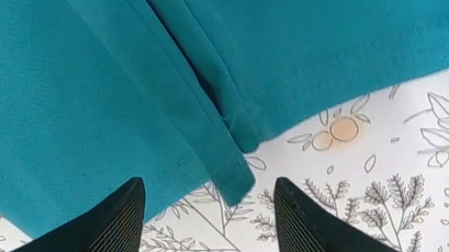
(1) To reach the floral cloth at (x=442, y=163), does the teal cloth at (x=81, y=26) need to go left or right, judging by the image?
Solution: Right.
(2) is the floral cloth at (x=442, y=163) down or up from the teal cloth at (x=81, y=26) in the frame
Solution: Down.
